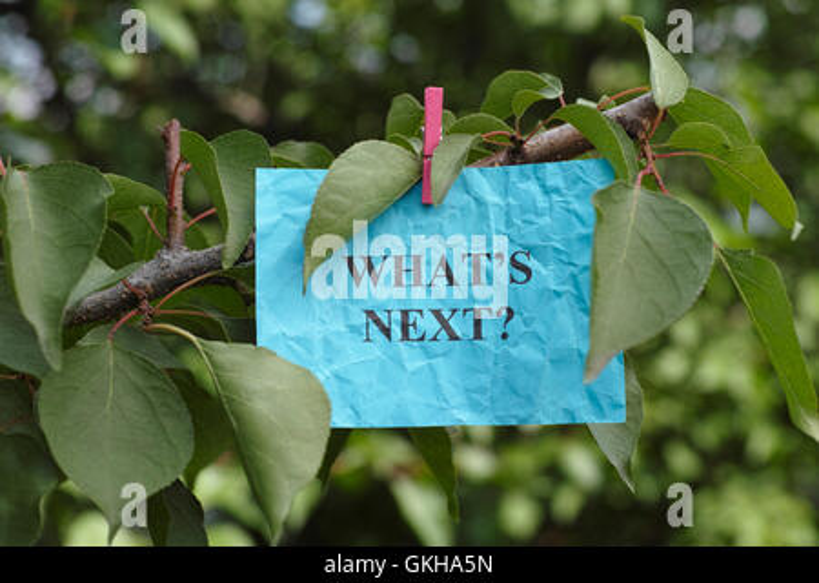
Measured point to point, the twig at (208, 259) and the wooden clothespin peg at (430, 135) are 3 in apart.
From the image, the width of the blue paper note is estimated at 4 in.
